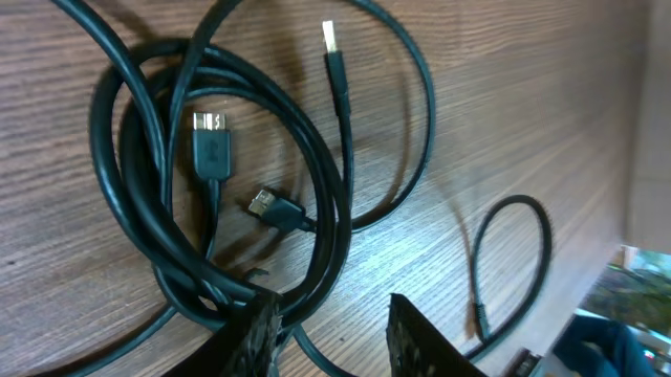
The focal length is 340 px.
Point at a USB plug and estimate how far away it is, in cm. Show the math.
Location: (213, 163)
Edge pixels: (210, 114), (213, 179)
Span in pixels = sqrt((213 - 210)^2 + (179 - 114)^2) = 65 px
Physical span ≈ 2.7 cm
Depth = focal length * physical span / span in pixels = 340 * 2.7 / 65 = 14.1 cm
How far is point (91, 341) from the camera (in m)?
0.128
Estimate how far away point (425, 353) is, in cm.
6.2
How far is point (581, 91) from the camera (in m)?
0.380
